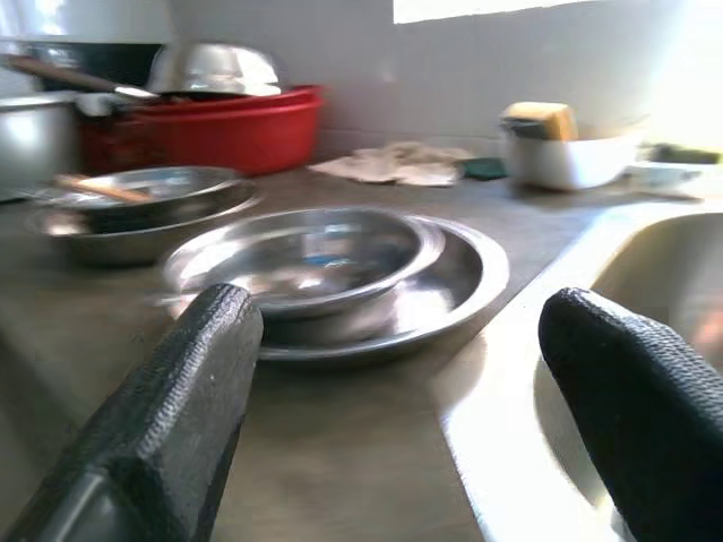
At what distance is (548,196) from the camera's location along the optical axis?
0.497m

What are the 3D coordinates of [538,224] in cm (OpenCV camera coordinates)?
(16.0, -4.2, 41.4)

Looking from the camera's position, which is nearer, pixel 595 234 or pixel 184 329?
pixel 184 329

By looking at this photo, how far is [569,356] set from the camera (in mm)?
89

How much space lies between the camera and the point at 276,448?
179mm

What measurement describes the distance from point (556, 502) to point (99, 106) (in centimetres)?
78.2

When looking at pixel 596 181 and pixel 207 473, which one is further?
pixel 596 181

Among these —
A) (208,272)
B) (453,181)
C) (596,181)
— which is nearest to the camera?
(208,272)

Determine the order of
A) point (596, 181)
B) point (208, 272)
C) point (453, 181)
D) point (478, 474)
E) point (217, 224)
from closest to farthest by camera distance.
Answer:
point (478, 474), point (208, 272), point (217, 224), point (596, 181), point (453, 181)

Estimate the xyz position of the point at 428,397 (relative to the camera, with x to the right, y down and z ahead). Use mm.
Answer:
(30, 56, 203)

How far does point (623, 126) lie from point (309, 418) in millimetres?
540

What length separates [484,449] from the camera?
0.570 feet

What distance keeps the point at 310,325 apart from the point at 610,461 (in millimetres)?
144

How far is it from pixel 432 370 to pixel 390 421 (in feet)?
0.132

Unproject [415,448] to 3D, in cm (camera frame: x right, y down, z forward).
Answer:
(2.1, 6.8, 17.6)

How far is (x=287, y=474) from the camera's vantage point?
16.7 centimetres

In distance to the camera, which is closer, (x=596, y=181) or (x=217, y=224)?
(x=217, y=224)

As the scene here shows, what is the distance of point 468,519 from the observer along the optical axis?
14.7cm

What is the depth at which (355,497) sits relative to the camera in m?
0.157

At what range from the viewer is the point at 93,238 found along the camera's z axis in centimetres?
33.9

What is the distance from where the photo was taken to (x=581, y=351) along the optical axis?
85 mm

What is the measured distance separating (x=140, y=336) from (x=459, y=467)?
0.190 metres

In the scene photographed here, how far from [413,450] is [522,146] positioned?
1.378 feet
